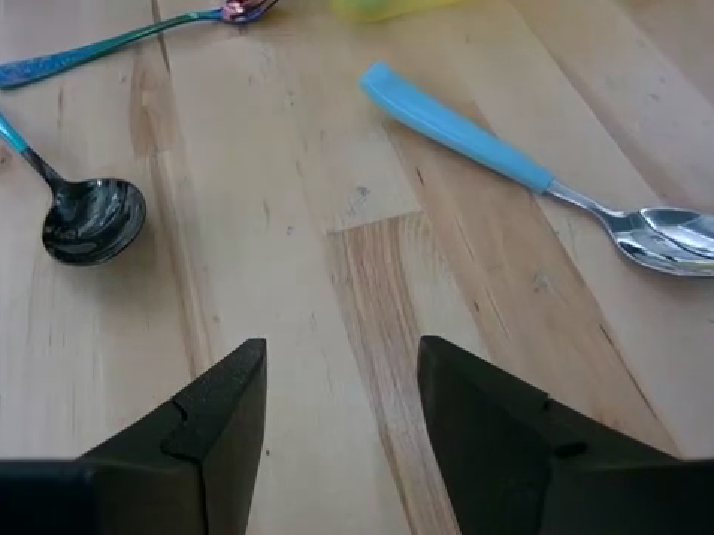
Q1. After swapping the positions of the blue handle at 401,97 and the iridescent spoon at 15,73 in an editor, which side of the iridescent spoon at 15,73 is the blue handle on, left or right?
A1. Left.

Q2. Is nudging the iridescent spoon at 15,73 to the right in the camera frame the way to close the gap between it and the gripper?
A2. Yes.

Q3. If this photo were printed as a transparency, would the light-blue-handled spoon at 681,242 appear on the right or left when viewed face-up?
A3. Right.

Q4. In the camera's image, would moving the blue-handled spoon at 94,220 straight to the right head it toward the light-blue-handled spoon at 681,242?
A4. Yes.

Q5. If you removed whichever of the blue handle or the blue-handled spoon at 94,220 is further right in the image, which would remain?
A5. The blue-handled spoon.

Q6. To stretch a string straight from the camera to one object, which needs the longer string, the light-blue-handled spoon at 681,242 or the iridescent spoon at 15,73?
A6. The iridescent spoon.

